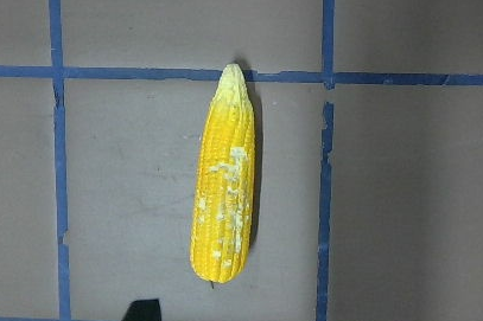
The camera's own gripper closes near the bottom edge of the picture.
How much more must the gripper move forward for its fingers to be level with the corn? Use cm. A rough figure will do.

29

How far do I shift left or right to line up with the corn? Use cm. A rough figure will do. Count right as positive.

-6

